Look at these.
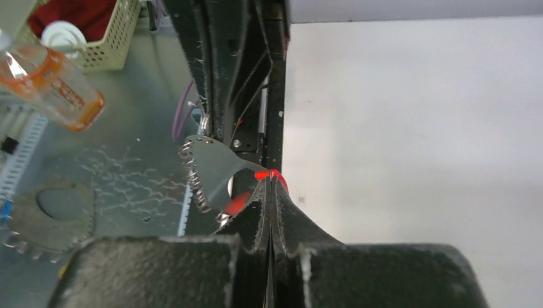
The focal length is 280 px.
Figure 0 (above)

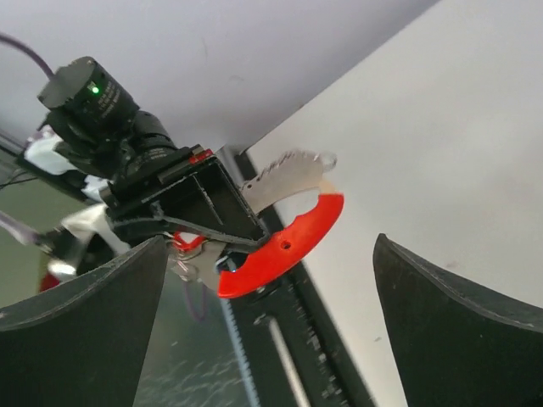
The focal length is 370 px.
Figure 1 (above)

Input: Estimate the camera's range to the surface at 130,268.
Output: roughly 11.0 centimeters
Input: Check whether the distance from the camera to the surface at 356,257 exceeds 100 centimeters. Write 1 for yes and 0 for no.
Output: 0
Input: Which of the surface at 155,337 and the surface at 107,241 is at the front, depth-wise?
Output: the surface at 107,241
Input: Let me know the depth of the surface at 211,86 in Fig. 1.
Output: roughly 77.2 centimeters
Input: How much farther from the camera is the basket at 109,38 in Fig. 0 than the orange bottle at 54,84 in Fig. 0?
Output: roughly 11.7 centimeters
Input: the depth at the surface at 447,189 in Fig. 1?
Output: roughly 53.7 centimeters
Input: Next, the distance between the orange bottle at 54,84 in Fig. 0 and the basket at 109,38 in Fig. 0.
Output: roughly 17.4 centimeters
